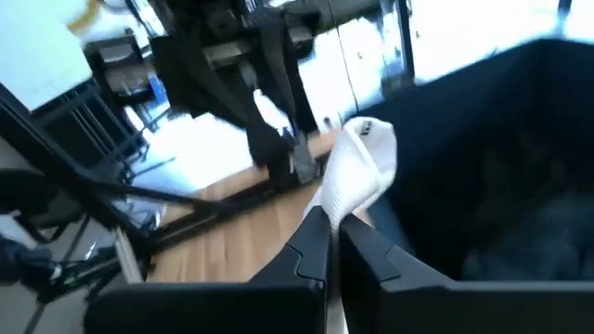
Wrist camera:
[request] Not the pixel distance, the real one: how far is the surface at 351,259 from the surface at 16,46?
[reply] 293.7 cm.
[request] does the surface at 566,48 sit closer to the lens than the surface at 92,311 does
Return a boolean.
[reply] False
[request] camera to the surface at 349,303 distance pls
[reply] 8.0 cm.
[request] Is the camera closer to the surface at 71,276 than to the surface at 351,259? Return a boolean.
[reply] False
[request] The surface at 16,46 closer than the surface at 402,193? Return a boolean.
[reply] False
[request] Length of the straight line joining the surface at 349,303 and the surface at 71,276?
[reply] 89.8 cm.
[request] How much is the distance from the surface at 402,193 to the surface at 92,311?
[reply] 44.3 cm.
